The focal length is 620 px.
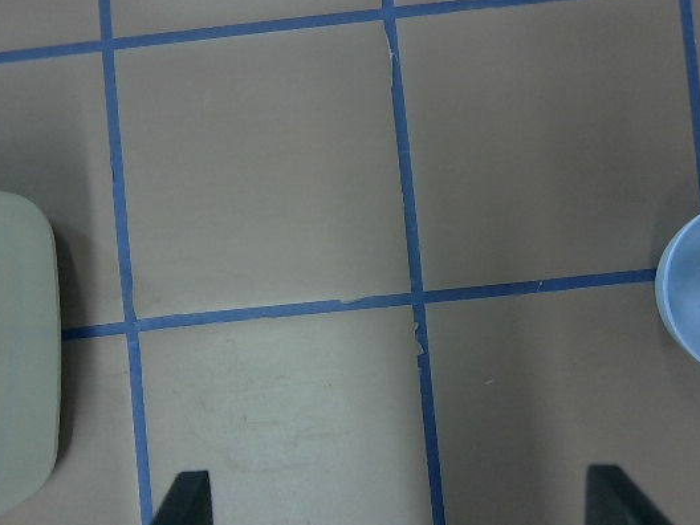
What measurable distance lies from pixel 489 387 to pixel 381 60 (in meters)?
0.278

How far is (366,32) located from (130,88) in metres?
0.195

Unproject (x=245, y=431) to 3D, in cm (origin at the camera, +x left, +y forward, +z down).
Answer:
(8.5, 51.1, 13.9)

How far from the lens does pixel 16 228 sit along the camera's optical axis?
17.51 inches

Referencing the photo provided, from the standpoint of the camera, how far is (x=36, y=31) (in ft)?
1.641

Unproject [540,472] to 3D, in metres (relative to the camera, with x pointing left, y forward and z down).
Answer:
(-0.155, 0.505, 0.171)

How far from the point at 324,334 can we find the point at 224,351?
8.3 centimetres

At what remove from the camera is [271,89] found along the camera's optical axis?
49.8 cm

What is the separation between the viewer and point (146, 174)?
50.4 centimetres

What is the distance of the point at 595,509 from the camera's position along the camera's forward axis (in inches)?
5.59

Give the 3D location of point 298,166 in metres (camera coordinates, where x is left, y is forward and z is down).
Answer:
(0.041, 0.500, -0.078)

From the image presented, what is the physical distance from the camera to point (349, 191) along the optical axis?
19.68 inches

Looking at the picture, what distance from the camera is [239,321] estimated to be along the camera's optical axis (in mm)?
507

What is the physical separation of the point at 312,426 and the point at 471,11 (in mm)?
357

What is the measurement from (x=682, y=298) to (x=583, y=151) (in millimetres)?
139

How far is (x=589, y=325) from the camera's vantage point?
0.499 metres

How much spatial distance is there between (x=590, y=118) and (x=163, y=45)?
34.7 cm

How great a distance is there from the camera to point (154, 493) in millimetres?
513
